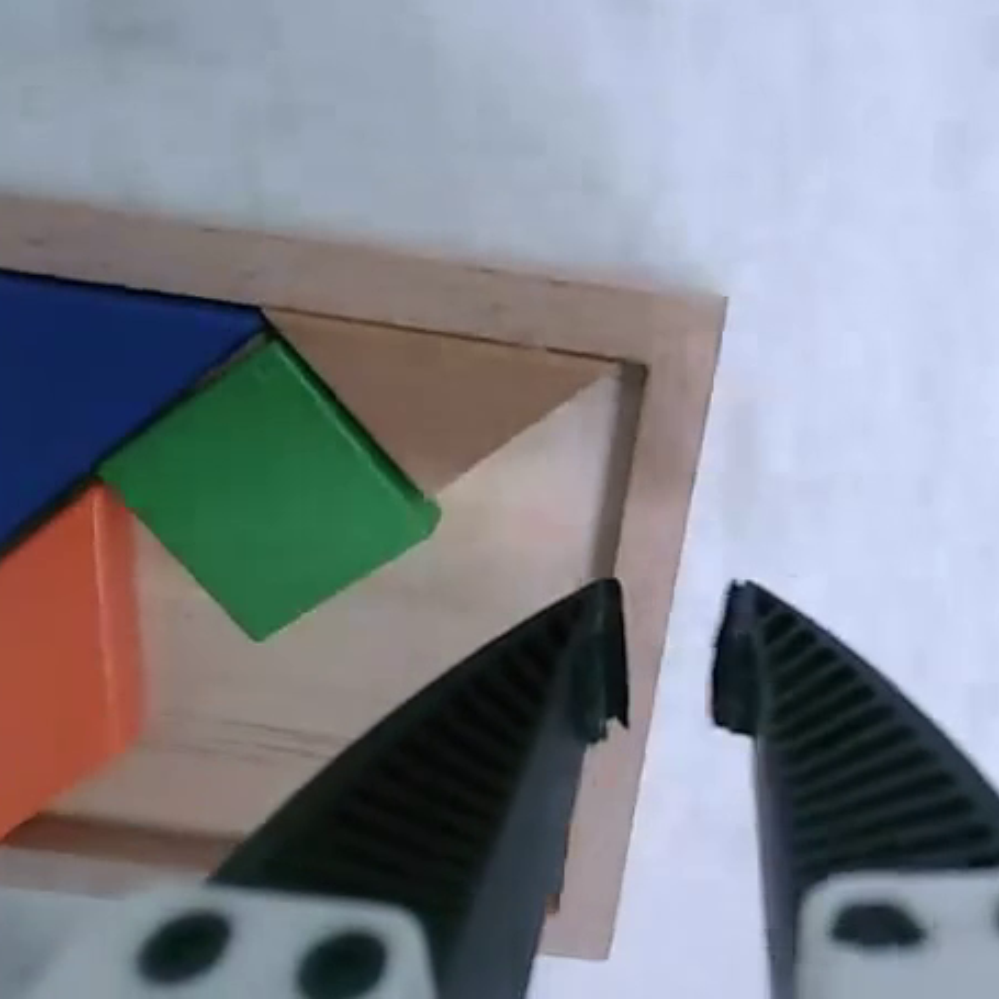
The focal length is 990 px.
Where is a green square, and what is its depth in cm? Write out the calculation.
Location: (260, 481)
Opposite edges: (186, 401), (349, 582)
Size in the image = √((349 - 186)² + (582 - 401)²) = 244 px
Actual size ≈ 3.6 cm
Depth = focal length · actual size / size in the image = 990 · 3.6 / 244 = 14.6 cm
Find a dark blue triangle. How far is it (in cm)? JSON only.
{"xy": [64, 367], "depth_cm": 14.5}
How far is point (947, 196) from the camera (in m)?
0.14
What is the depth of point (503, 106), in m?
0.14
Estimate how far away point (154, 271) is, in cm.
14.3
